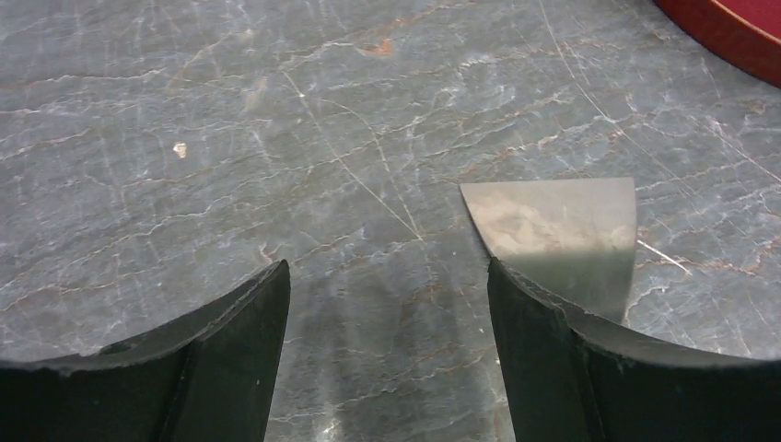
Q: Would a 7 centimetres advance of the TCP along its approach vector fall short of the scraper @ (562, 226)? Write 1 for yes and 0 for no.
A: 0
